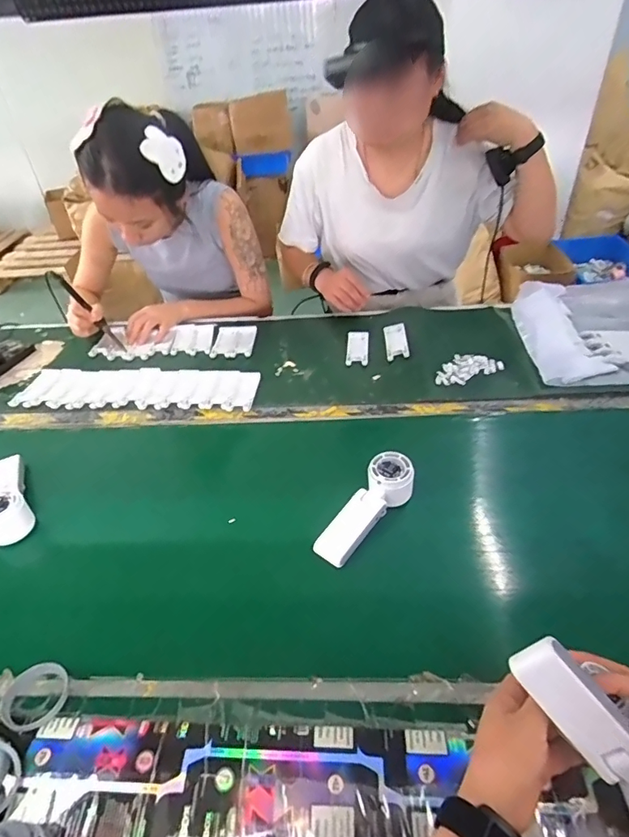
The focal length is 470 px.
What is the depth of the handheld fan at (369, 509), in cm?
61.0
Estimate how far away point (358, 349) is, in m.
0.916
